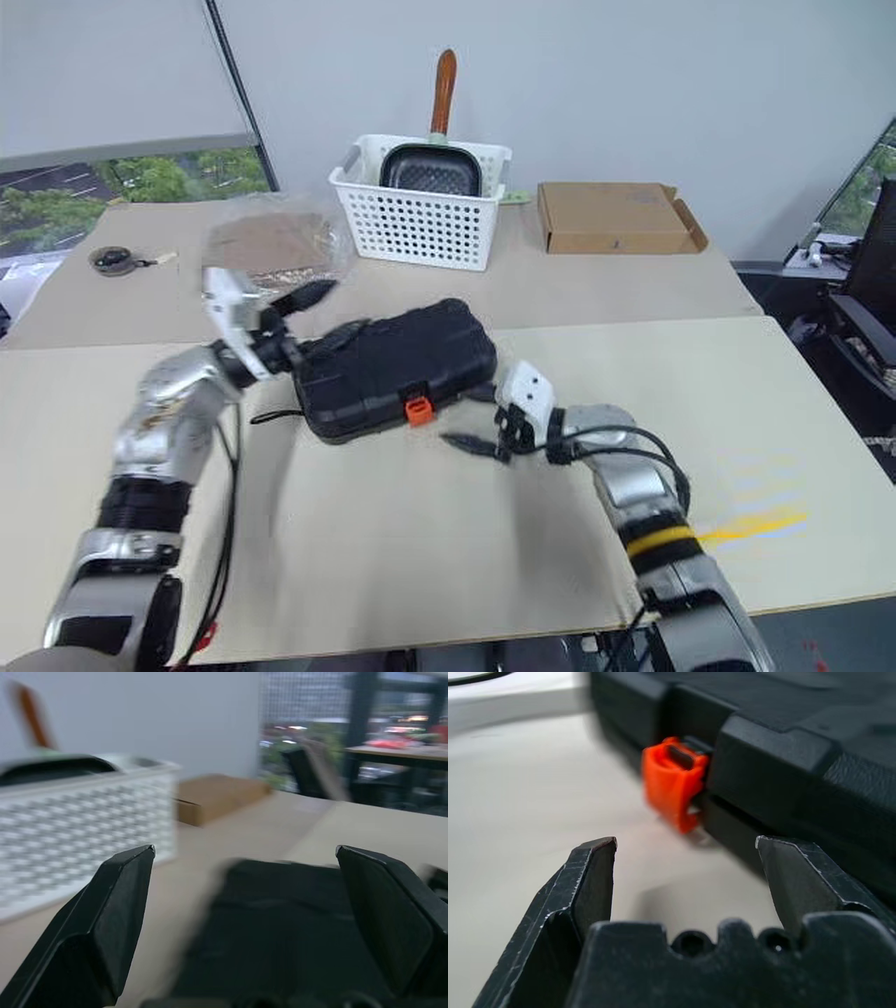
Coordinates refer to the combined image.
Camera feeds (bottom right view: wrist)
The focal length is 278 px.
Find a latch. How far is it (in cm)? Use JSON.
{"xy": [673, 781], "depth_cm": 11.8}
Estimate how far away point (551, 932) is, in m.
0.059
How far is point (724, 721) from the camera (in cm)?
11.0
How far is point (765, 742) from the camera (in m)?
0.087
